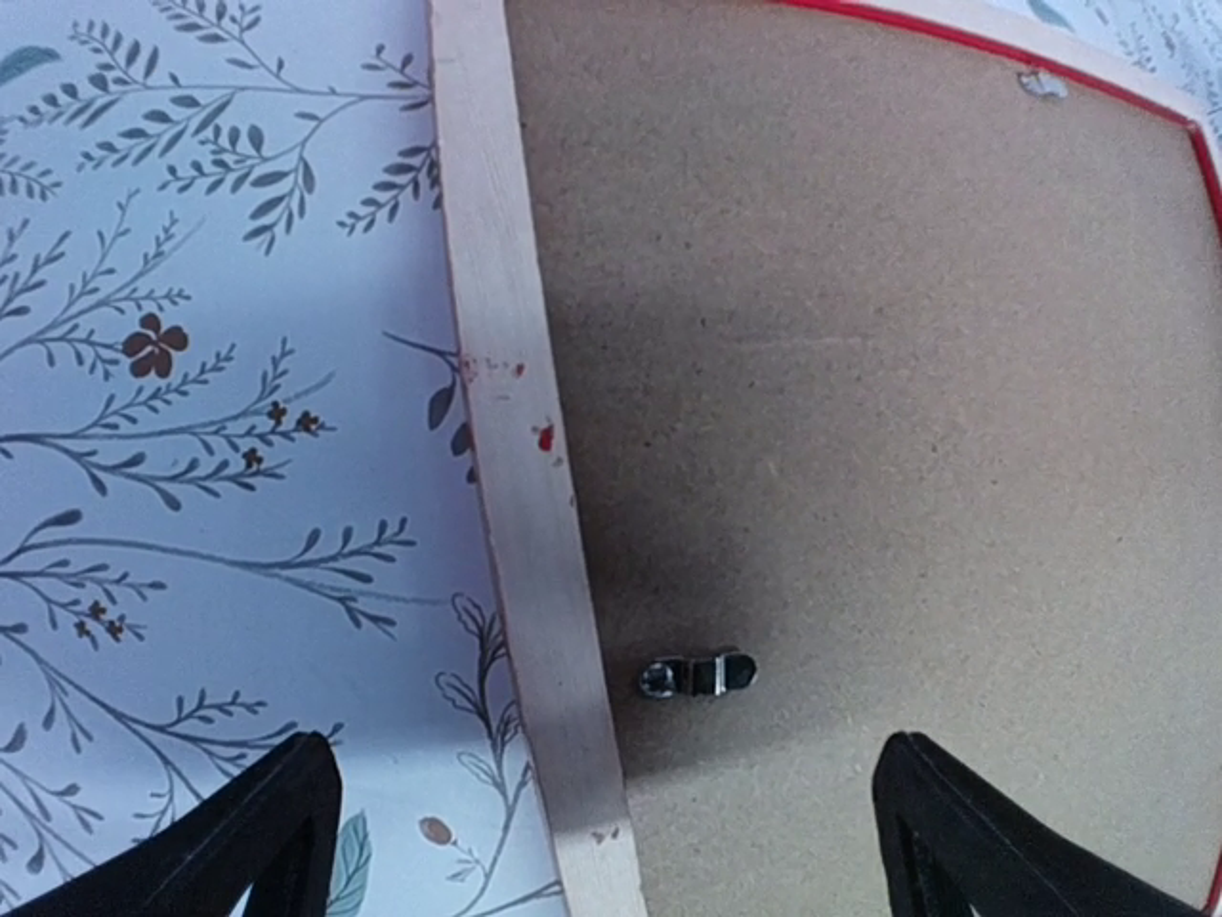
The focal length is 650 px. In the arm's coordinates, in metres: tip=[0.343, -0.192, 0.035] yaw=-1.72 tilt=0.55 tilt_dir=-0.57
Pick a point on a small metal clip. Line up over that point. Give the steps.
Small metal clip: at (699, 675)
Spot straight below the gripper: (587, 745)
Offset right in the image ≈ 0.024 m
Offset up in the image ≈ 0.009 m
Image right, in the arm's axes = (cos(yaw), sin(yaw)) = (cos(-1.72), sin(-1.72)) = (-0.149, -0.989)
Image up, in the arm's axes = (-sin(yaw), cos(yaw)) = (0.989, -0.149)
Move = offset right × image right + offset up × image up = 0.024 × (-0.149, -0.989) + 0.009 × (0.989, -0.149) = (0.005, -0.025) m
Goal = tip + move = (0.343, -0.192) + (0.005, -0.025) = (0.348, -0.217) m
Distance to move = √(0.005² + (-0.025)²) = 0.025 m
Lined up before the move (within 0.02 m)? 0.025 ≥ 0.02, so no
